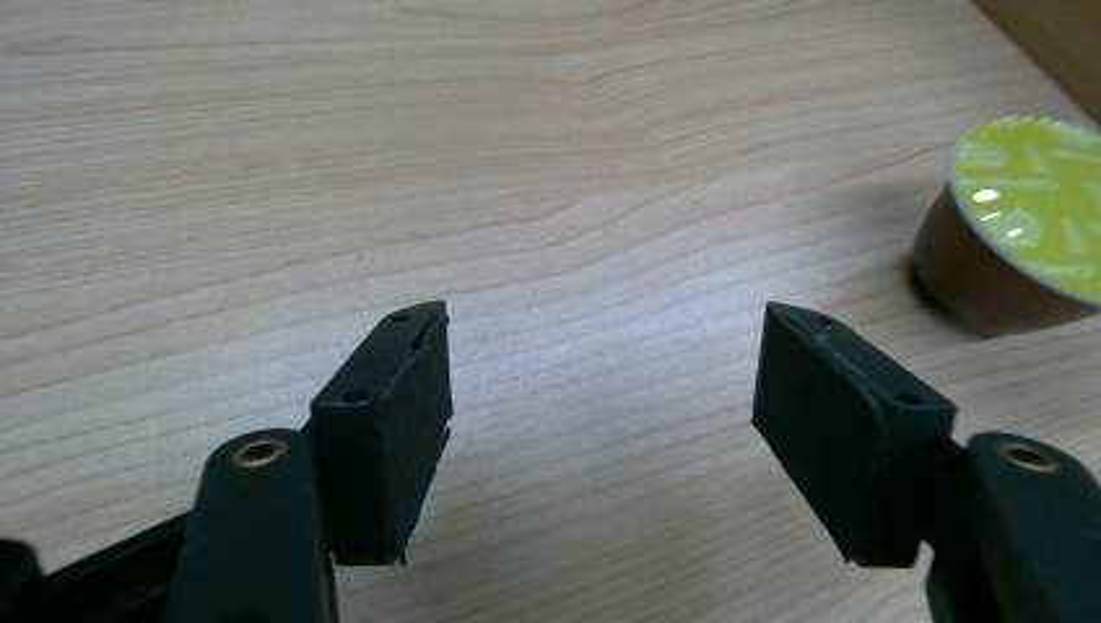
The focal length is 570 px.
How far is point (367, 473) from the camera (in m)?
0.065
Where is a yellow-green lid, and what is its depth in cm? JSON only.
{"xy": [1026, 159], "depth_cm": 12.6}
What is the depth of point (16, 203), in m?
0.144
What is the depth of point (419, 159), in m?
0.161
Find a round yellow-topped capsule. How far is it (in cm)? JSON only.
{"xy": [1006, 253], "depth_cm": 11.5}
